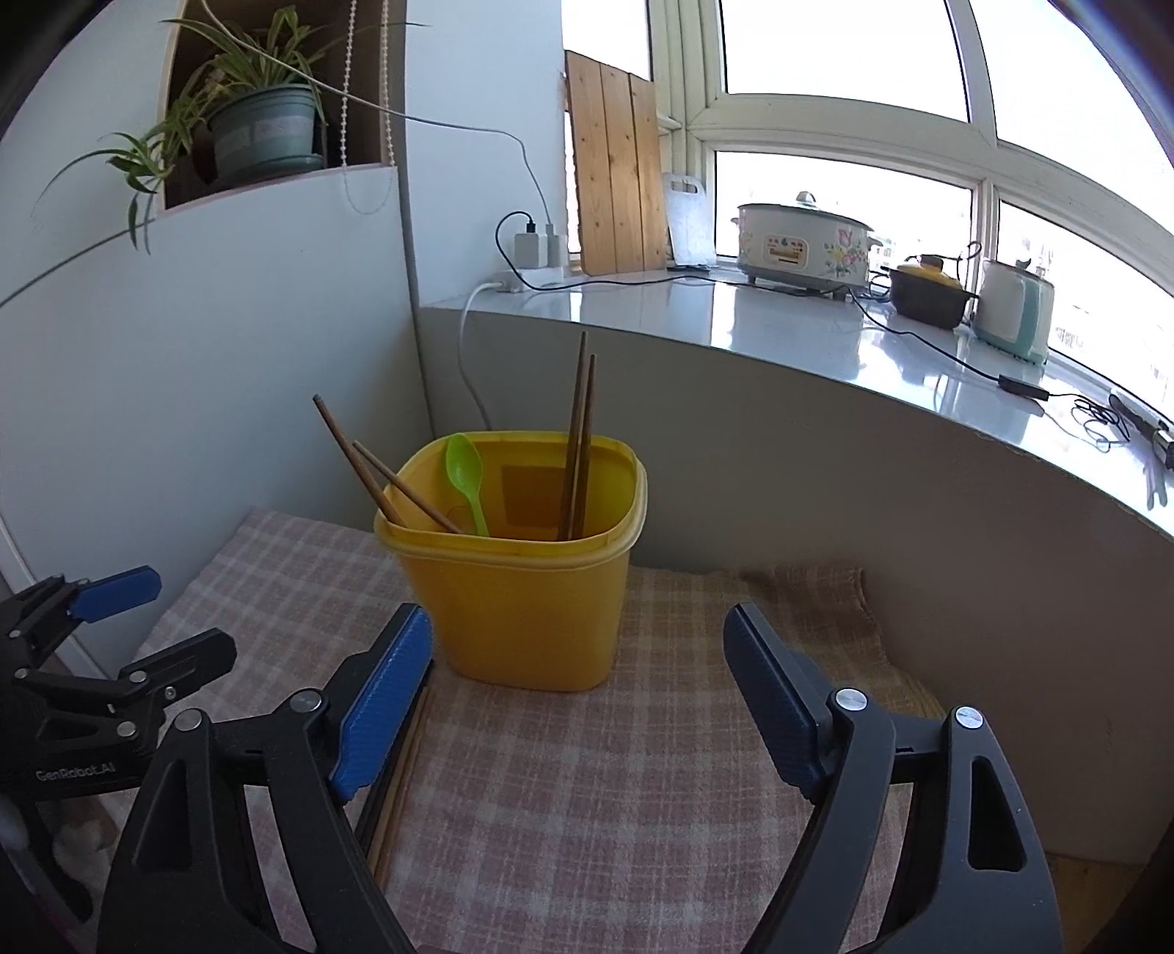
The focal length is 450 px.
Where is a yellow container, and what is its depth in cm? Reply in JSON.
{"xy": [523, 607], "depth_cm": 22.2}
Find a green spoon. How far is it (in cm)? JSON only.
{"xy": [462, 461], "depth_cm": 28.5}
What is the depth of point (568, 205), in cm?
63.9
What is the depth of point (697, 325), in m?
0.37
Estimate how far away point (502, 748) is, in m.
0.24
